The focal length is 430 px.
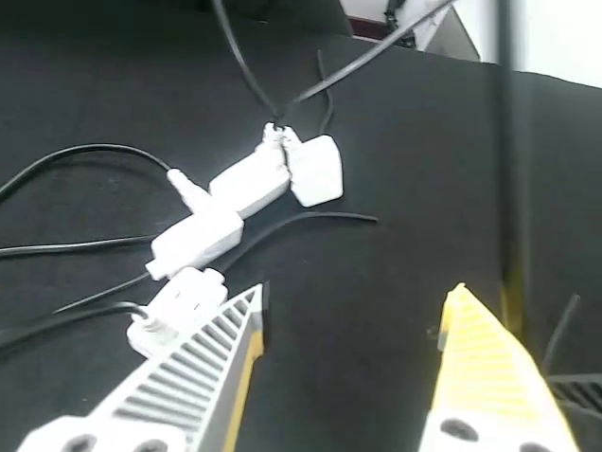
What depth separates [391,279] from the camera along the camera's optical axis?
0.933 ft

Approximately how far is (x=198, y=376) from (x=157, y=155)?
0.753 feet

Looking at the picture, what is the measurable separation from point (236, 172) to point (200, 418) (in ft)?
0.674

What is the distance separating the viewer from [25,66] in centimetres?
30.3

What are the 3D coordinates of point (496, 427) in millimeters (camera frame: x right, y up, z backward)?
(32, -33, -72)

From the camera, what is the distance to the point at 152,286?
0.791 ft

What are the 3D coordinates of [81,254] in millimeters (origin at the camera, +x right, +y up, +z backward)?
(-124, -16, -241)

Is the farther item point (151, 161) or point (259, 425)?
point (151, 161)

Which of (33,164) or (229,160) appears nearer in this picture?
(33,164)

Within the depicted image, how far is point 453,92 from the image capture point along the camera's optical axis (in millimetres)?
416

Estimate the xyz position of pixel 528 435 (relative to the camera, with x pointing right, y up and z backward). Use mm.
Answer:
(37, -34, -72)

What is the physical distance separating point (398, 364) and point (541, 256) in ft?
0.509

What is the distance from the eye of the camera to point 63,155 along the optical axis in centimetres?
27.2

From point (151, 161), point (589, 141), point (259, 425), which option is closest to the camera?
point (259, 425)

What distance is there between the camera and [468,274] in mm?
302

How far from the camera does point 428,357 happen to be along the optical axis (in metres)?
0.261

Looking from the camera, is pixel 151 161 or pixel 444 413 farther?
pixel 151 161

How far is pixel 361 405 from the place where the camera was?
23.6 centimetres

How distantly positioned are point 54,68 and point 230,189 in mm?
169

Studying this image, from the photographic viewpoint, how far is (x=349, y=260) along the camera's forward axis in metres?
0.284

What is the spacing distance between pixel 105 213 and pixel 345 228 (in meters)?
0.154

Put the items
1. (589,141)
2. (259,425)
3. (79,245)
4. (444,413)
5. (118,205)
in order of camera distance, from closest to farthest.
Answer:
(444,413), (259,425), (79,245), (118,205), (589,141)

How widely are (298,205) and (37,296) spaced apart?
16.3 cm
